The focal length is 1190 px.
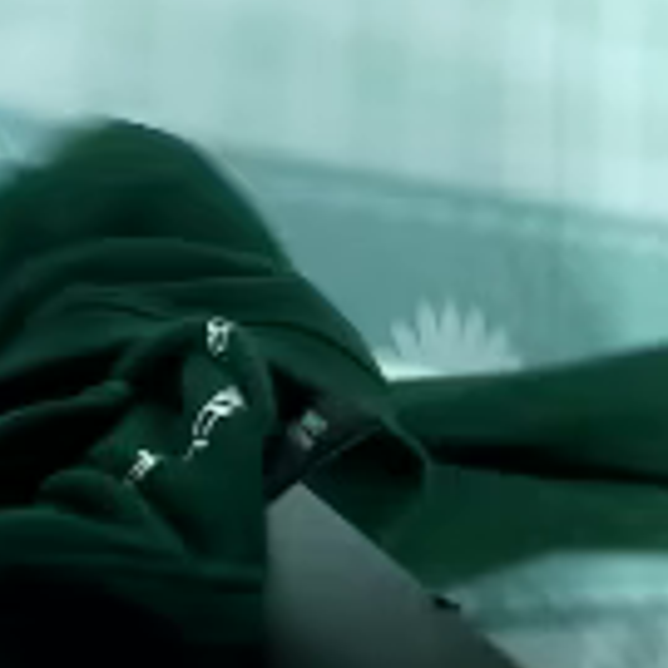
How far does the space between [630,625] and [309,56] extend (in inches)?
15.24

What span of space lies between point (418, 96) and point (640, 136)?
180 mm

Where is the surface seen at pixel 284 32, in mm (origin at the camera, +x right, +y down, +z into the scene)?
(-26, -160, 624)

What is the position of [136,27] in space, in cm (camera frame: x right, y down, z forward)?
(-9.7, -15.1, 57.4)

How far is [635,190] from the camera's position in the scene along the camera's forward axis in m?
0.768

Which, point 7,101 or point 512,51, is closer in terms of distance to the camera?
point 7,101

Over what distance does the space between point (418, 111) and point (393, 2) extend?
0.063 metres

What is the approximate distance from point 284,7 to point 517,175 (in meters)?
0.177

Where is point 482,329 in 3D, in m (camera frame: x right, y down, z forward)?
(0.084, -0.003, 0.684)

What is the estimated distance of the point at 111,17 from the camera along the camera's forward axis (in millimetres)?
567

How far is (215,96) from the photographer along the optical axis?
59.5 cm

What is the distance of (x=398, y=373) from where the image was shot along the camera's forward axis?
64.6 centimetres

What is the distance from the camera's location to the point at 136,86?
0.570 meters

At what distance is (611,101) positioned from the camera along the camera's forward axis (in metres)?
0.761

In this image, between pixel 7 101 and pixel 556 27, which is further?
pixel 556 27

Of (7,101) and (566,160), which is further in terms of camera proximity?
(566,160)

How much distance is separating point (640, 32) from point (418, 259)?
0.247 metres

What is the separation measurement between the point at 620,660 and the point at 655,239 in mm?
260

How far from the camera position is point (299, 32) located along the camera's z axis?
2.065ft

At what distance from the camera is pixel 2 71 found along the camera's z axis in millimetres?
532

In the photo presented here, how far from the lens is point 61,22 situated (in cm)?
55.2
